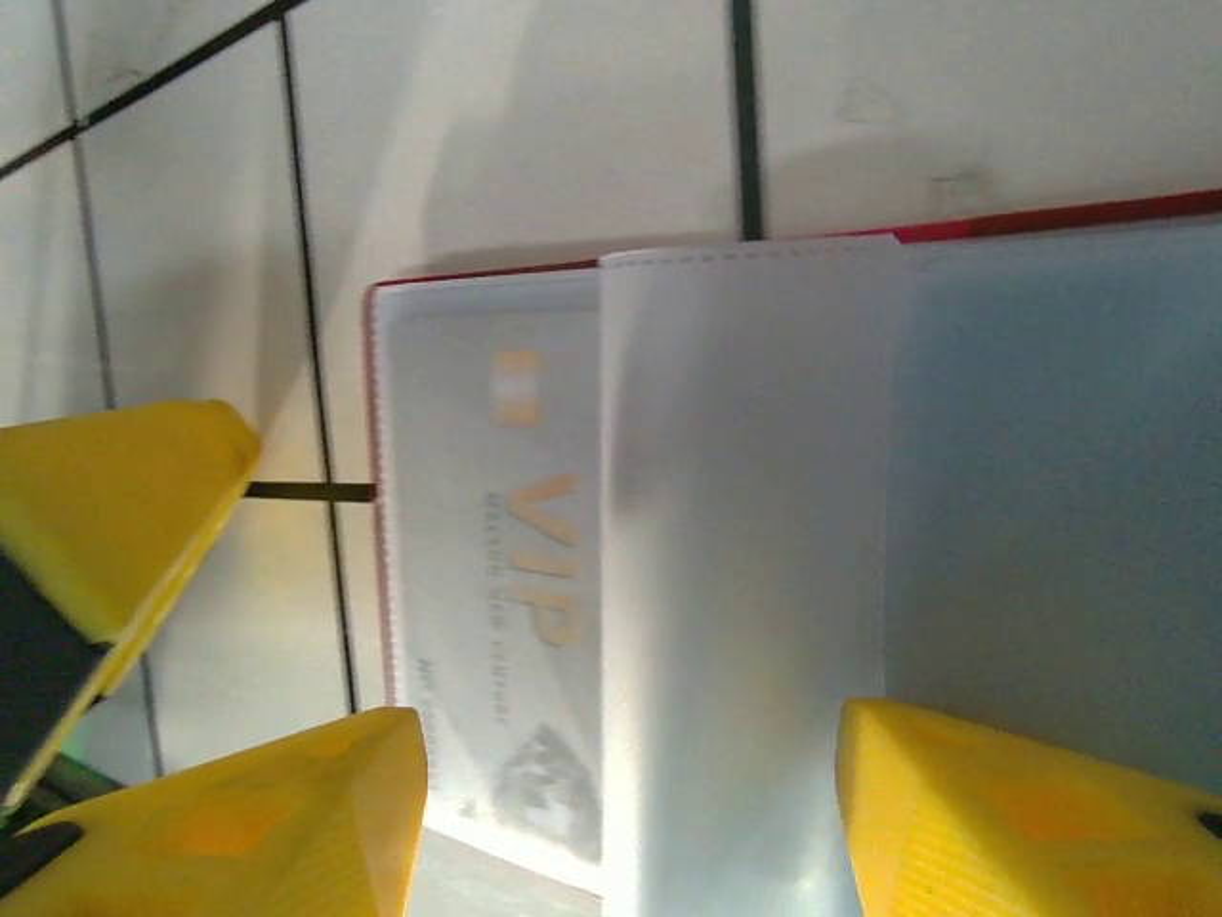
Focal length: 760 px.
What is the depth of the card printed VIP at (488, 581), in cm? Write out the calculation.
Physical span ≈ 9.5 cm
Edge pixels: (484, 285), (492, 850)
Span in pixels = √((492 − 484)² + (850 − 285)²) = 565 px
Distance from the camera = focal length × physical span ÷ span in pixels = 760 × 9.5 ÷ 565 = 12.8 cm
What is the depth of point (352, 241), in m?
0.148
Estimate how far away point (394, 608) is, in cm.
13.7
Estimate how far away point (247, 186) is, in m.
0.166
